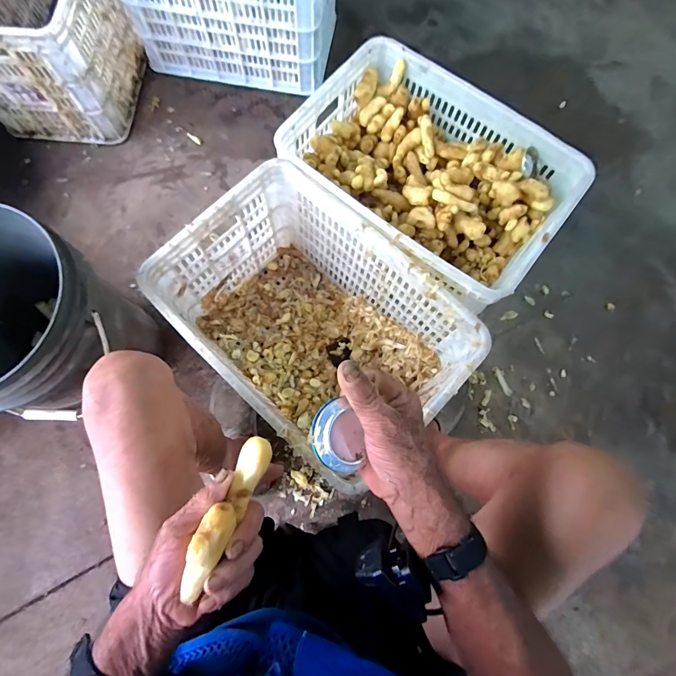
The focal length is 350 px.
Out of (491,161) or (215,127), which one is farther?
(215,127)

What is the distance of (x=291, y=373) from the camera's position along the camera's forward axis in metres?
0.82

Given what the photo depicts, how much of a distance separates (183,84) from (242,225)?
697mm

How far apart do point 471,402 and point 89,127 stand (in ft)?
4.12

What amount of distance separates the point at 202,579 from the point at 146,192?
1010 millimetres

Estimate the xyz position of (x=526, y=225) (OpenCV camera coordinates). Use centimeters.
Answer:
(37.9, -22.5, 74.8)

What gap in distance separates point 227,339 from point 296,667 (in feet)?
2.25

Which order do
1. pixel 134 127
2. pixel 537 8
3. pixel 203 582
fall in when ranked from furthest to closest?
1. pixel 537 8
2. pixel 134 127
3. pixel 203 582

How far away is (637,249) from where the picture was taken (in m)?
1.06

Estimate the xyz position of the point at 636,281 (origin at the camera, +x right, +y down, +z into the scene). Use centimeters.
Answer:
(78.2, -14.3, 97.8)

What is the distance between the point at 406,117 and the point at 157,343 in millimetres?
763

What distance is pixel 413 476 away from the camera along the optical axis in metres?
0.28

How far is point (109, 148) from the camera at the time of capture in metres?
1.01

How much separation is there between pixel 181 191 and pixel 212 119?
0.793 ft

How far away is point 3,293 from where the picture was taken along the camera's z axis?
65.0 cm

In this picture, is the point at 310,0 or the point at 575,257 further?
the point at 575,257

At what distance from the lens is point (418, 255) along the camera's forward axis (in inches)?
25.46

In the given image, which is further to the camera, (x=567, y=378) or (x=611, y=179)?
(x=611, y=179)

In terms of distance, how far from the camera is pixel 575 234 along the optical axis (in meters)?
1.09

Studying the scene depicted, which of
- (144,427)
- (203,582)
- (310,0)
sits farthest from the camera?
(310,0)

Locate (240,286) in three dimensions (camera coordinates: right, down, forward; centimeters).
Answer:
(-24.7, -12.6, 87.1)

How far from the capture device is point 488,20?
1240 mm

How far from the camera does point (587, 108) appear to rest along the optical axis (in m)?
1.12
